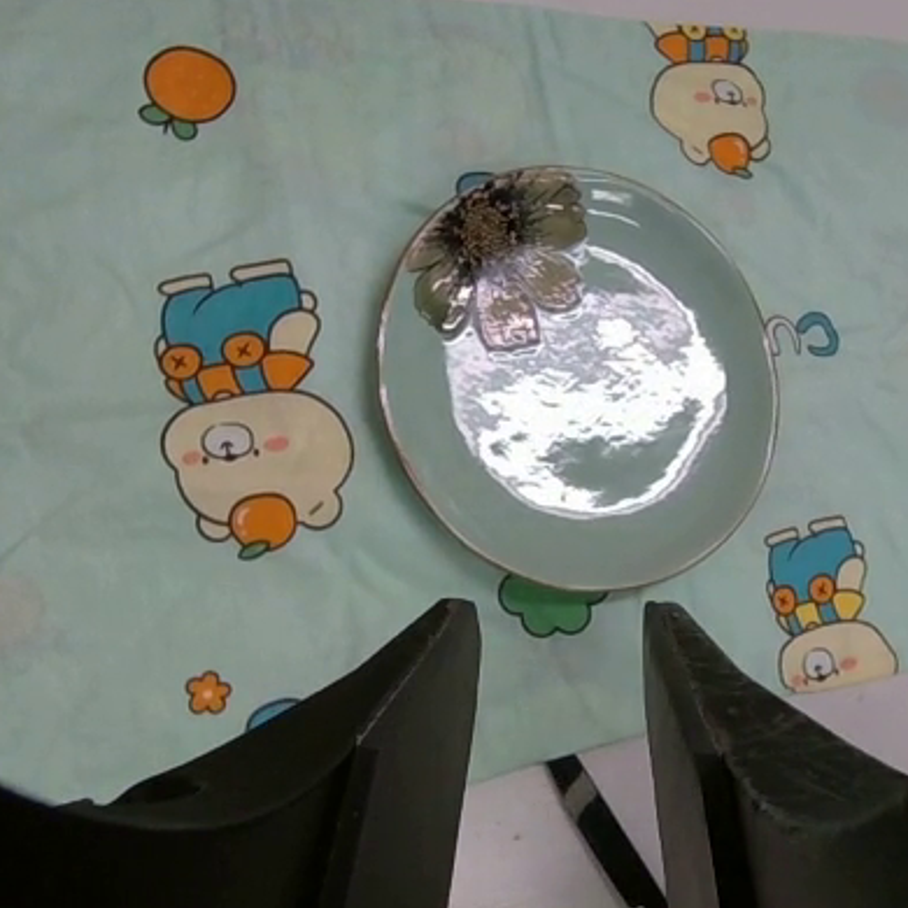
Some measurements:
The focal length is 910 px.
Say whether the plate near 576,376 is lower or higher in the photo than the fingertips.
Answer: higher
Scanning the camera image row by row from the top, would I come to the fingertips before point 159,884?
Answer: yes
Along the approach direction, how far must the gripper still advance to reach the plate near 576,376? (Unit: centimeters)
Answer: 24
